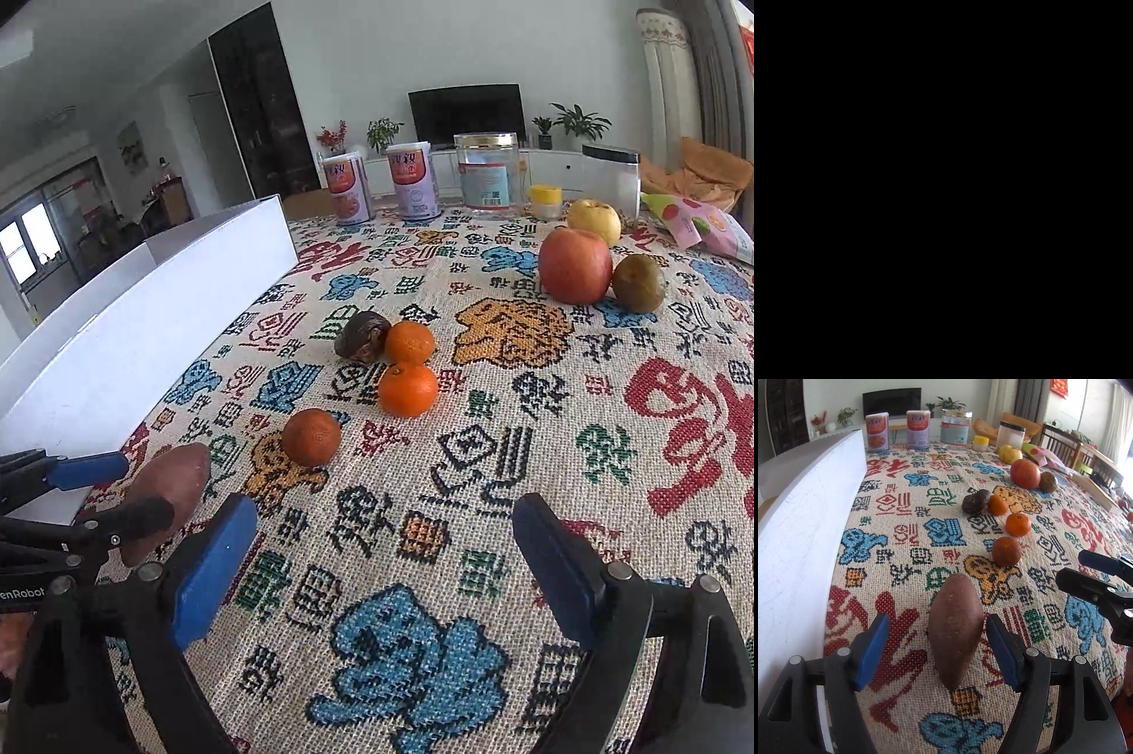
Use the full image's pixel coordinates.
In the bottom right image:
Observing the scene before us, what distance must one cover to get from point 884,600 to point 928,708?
0.319 feet

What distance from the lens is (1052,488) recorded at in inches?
12.16

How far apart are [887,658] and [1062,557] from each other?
240 mm

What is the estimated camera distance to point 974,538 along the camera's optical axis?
0.682 ft

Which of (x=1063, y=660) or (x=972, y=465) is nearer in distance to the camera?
(x=1063, y=660)

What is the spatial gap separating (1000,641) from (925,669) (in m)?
0.065

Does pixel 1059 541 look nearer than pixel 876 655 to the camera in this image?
No

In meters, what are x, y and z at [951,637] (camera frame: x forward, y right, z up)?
(0.103, 0.004, -0.044)

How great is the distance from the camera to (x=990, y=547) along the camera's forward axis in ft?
0.655

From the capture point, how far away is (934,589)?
161mm

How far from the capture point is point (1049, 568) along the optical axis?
0.189 metres

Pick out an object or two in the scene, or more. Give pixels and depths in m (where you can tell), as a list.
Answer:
- book (1094, 489)
- brown sweet potato (954, 633): 0.104 m
- long white box (779, 552)
- patterned tablecloth (909, 500): 0.247 m

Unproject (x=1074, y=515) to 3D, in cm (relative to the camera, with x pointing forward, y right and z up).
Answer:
(29.2, 27.4, 10.9)

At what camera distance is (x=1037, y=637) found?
0.137m

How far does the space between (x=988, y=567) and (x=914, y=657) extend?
114 mm

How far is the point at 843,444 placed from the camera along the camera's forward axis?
0.166 m

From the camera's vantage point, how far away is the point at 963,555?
0.189m

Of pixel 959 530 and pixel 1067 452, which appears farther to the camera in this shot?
pixel 1067 452
